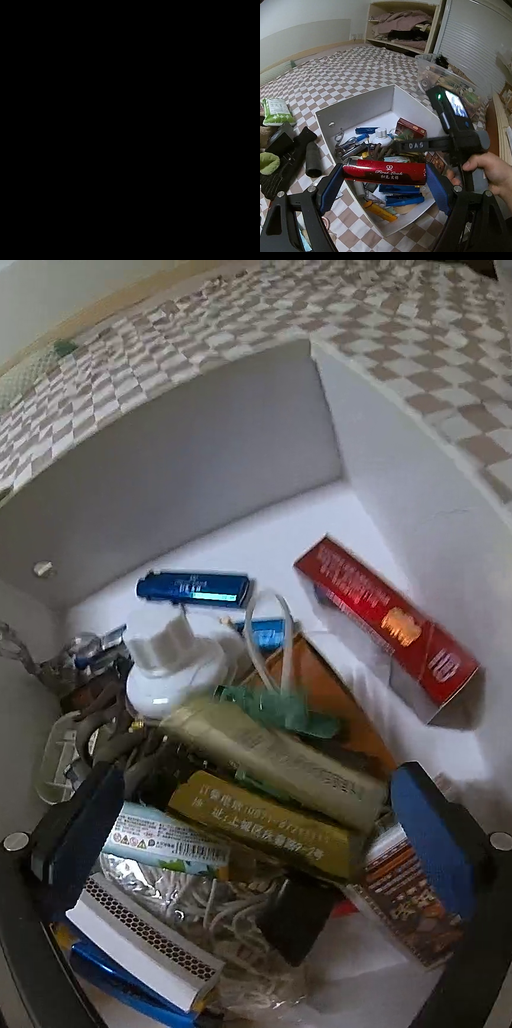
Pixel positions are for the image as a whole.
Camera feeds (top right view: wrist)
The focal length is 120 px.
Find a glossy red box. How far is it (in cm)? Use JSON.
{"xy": [384, 171], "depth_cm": 10.5}
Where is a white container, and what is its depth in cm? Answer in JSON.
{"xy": [357, 103], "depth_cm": 33.1}
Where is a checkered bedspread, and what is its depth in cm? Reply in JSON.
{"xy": [346, 71], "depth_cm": 64.2}
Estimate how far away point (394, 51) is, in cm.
105.3
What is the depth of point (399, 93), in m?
0.37
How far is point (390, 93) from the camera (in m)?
0.38
